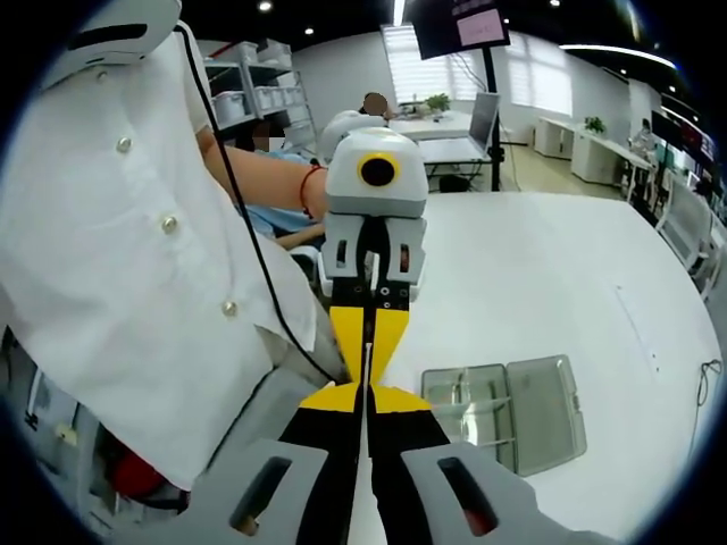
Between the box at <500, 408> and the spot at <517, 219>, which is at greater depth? The spot at <517, 219>.
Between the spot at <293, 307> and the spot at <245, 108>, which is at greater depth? The spot at <245, 108>.
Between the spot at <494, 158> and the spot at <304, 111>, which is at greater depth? The spot at <304, 111>.
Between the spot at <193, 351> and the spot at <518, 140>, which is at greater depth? The spot at <518, 140>.
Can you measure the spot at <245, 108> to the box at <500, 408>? Around 2319 mm.
